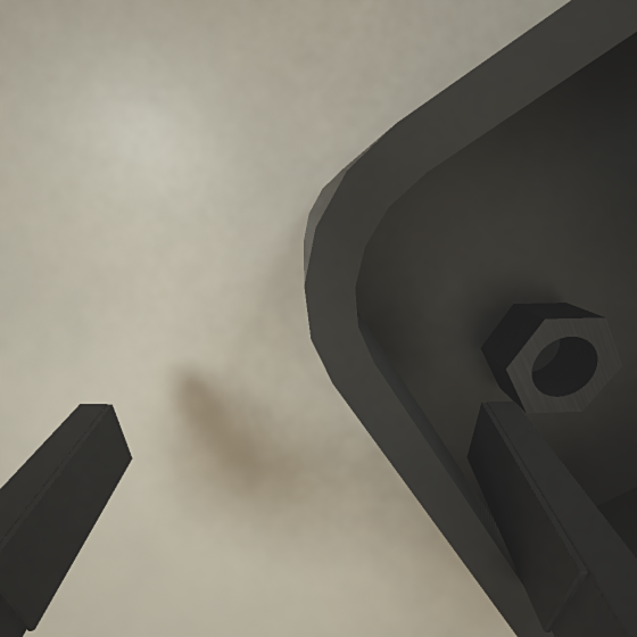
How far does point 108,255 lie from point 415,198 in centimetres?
9.9

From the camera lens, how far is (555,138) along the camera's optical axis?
10.6 centimetres

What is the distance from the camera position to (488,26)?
9.9 centimetres

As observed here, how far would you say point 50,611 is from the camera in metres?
0.161

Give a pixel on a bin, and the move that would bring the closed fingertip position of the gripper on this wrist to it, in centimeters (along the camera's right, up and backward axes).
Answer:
[486, 258], offset (6.1, 5.1, -1.7)

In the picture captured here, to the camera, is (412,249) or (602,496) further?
(602,496)

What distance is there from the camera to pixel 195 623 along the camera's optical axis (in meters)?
0.168

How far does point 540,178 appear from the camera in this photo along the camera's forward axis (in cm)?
10.9

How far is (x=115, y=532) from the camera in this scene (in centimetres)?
14.9

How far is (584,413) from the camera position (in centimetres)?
13.6

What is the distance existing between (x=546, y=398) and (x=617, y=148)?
0.259 ft

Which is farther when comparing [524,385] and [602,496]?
[602,496]

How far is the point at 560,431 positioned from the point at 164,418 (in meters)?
0.152

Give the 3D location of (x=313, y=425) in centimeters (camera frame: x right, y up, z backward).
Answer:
(-0.2, -4.1, -13.7)

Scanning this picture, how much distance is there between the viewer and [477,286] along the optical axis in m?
0.119

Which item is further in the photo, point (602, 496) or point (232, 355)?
point (602, 496)

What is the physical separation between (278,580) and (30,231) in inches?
6.69

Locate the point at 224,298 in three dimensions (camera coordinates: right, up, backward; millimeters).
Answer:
(-32, 7, -120)
